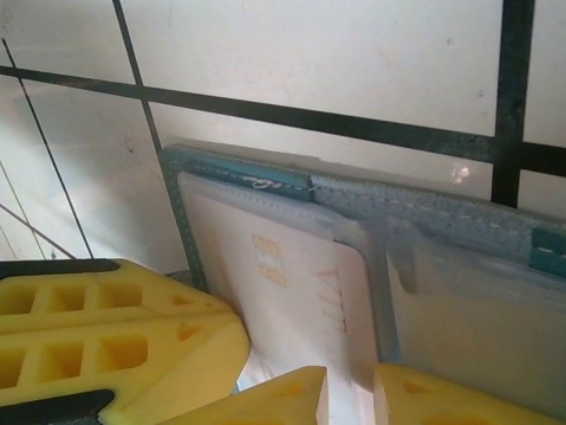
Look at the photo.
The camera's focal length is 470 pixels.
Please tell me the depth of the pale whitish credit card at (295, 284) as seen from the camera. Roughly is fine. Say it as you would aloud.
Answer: Ten centimetres.
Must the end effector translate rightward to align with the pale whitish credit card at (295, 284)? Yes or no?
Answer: No.
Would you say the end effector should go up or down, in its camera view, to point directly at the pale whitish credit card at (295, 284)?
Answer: Up.
